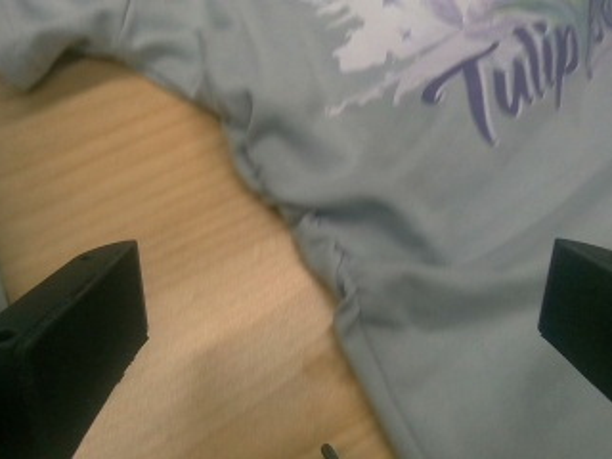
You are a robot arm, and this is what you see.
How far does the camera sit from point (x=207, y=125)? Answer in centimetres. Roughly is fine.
About 18 centimetres.

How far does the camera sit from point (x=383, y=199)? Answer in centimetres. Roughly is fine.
About 15 centimetres.

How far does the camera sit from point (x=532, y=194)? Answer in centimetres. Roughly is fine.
About 16 centimetres.

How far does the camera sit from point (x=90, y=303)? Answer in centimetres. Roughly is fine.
About 7 centimetres.

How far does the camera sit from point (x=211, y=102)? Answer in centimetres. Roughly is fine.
About 17 centimetres.

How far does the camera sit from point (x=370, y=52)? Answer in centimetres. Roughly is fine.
About 19 centimetres.

